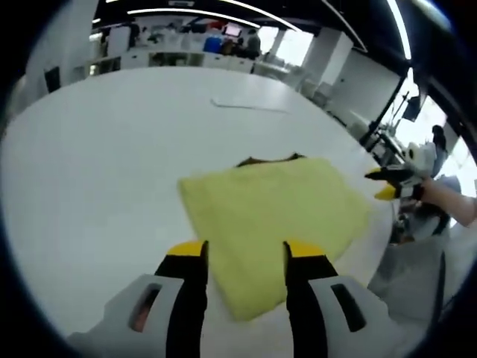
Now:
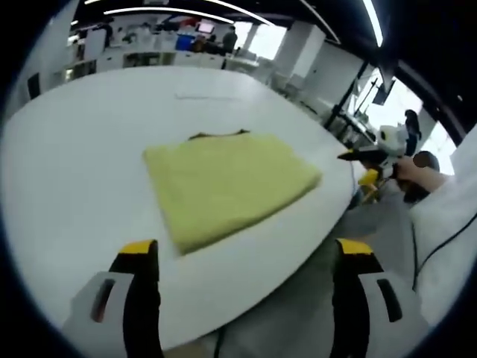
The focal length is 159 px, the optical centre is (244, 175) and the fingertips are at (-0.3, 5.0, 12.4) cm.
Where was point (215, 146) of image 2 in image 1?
[267, 176]
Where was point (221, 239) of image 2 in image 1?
[280, 301]
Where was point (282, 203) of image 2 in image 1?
[339, 249]
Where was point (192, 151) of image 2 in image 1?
[243, 184]
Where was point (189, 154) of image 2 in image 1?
[240, 189]
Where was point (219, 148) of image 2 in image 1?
[271, 179]
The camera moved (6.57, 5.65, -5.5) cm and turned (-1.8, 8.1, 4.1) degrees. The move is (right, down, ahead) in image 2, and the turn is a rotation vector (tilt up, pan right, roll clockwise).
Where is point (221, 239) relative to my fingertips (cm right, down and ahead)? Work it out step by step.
Same point in image 1: (280, 301)
Lens distortion: too large to triangulate
Estimated depth ≈ 20.5 cm
Right of the camera ≈ -3.2 cm
Down from the camera ≈ 8.9 cm
From the fingertips = (right, down, depth) - fingertips = (-3.2, 8.9, 20.5) - (-0.3, 5.0, 12.4) = (-2.9, 3.9, 8.1) cm
Is that point where the fingertips would close? no
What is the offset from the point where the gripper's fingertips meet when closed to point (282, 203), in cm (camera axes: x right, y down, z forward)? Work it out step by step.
Same point in image 1: (339, 249)
Lens distortion: too large to triangulate
Estimated depth ≈ 28.8 cm
Right of the camera ≈ 7.2 cm
Down from the camera ≈ 5.2 cm
From the fingertips = (right, down, depth) - fingertips = (7.2, 5.2, 28.8) - (-0.3, 5.0, 12.4) = (7.5, 0.2, 16.4) cm
Is that point where the fingertips would close? no
